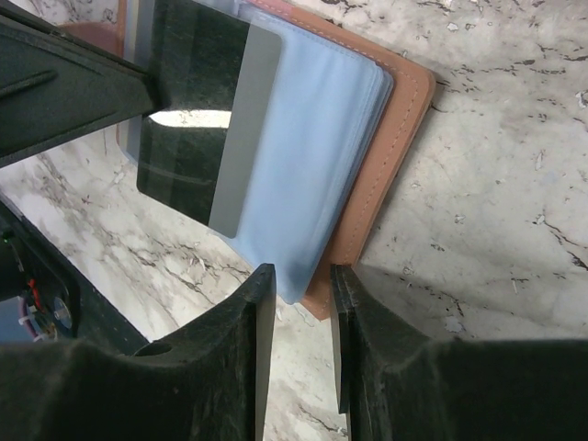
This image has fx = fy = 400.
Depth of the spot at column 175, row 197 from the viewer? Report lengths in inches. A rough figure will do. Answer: 7 in
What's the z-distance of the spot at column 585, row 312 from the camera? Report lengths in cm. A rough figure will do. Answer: 10 cm
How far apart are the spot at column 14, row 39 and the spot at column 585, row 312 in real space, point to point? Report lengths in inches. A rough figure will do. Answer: 8 in
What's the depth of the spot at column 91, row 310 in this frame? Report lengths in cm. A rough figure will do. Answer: 34 cm
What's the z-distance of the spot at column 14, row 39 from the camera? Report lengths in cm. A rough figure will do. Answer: 15 cm
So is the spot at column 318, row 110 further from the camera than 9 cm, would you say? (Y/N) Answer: Y
